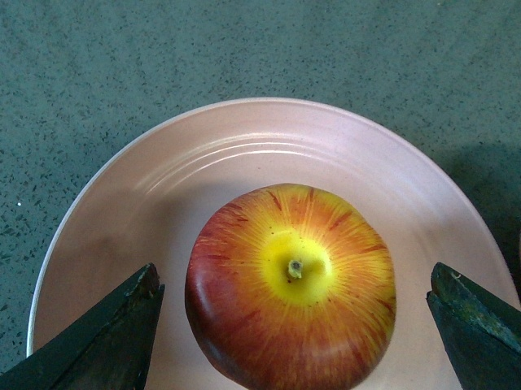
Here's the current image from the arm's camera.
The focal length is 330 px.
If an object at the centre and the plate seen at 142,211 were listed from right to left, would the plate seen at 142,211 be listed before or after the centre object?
After
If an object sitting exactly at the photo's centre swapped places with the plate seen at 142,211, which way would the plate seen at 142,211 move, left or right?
Right
